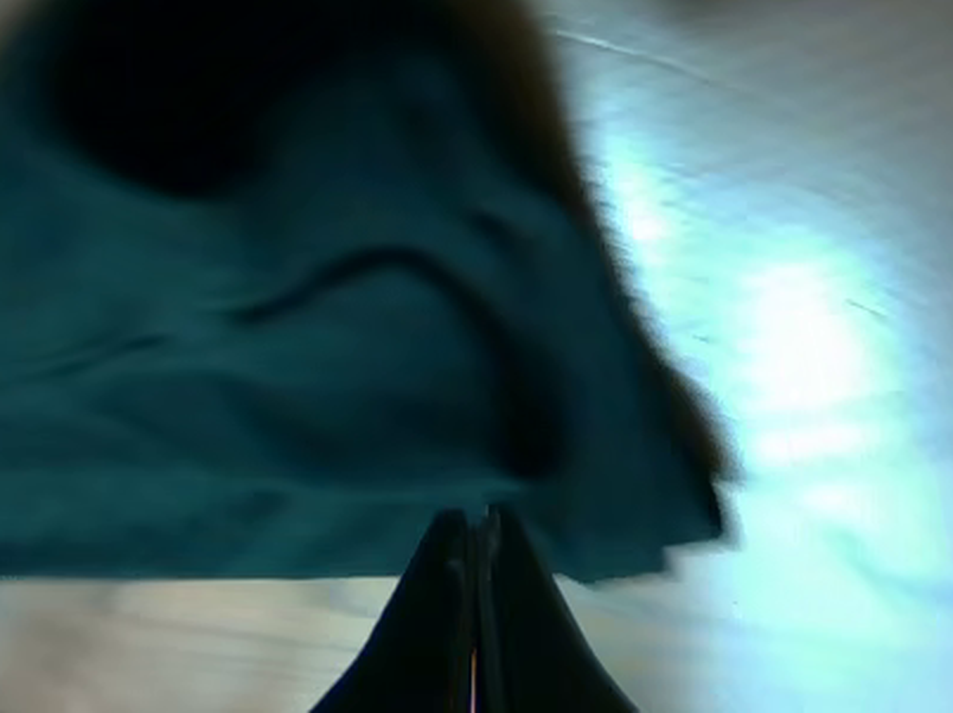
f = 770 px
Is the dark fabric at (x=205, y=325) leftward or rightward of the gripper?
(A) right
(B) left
(B)
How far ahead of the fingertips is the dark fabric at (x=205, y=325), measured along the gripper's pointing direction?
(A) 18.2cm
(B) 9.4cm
(B)
